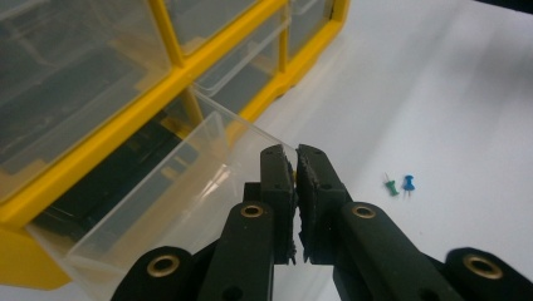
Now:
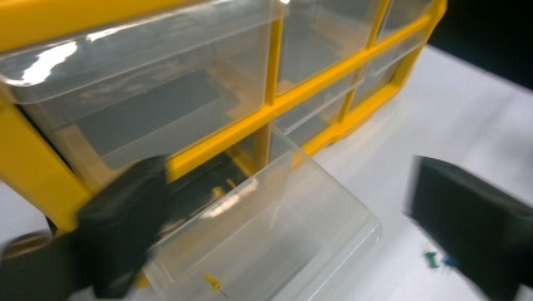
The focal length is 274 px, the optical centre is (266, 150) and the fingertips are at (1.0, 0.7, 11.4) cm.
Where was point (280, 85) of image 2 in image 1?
[186, 43]
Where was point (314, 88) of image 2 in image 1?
[230, 39]
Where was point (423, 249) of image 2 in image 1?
[383, 180]
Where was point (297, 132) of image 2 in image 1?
[229, 90]
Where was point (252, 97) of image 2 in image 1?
[159, 63]
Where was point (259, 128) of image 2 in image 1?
[177, 95]
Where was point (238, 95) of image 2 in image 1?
[146, 65]
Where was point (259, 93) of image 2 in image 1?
[163, 57]
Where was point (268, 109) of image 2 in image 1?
[179, 72]
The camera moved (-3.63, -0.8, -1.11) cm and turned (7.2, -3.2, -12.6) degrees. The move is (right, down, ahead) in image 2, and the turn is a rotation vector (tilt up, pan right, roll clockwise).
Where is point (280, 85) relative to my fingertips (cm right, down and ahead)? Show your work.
Match in image 1: (186, 43)
Lens distortion: small
Corrected for the turn = (186, 43) rotated by (-7.2, 3.2, 12.6) degrees = (225, 70)
Disparity in x = 225 - 280 = -55 px
Pixels from centre = 225 - 266 = -41 px
Depth = (focal length · move right - pixels from centre · move ahead) / disparity = (274 · (-3.63) - (-41) · (-1.11)) / (-55) = (-994.62 - 45.51) / (-55) = -1040.13 / (-55) = 18.9 cm
Right of the camera = (x - centre x) · depth / focal length = (280 - 266) · 18.9 / 274 = 1.0 cm
Down from the camera = (y - centre y) · depth / focal length = (85 - 150) · 18.9 / 274 = -4.5 cm
Offset = (right, down, depth) - fingertips = (1.0, -4.5, 18.9) - (1.0, 0.7, 11.4) = (0.0, -5.2, 7.5) cm
Between the fingers? no
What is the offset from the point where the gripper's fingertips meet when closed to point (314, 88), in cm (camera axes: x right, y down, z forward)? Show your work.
Match in image 1: (230, 39)
Lens distortion: small
Corrected for the turn = (230, 39) rotated by (-7.2, 3.2, 12.6) degrees = (267, 74)
Disparity in x = 267 - 314 = -47 px
Pixels from centre = 267 - 266 = 1 px
Depth = (focal length · move right - pixels from centre · move ahead) / disparity = (274 · (-3.63) - 1 · (-1.11)) / (-47) = (-994.62 - (-1.11)) / (-47) = -993.51 / (-47) = 21.1 cm
Right of the camera = (x - centre x) · depth / focal length = (314 - 266) · 21.1 / 274 = 3.7 cm
Down from the camera = (y - centre y) · depth / focal length = (88 - 150) · 21.1 / 274 = -4.8 cm
Offset = (right, down, depth) - fingertips = (3.7, -4.8, 21.1) - (1.0, 0.7, 11.4) = (2.7, -5.5, 9.7) cm
Between the fingers? no
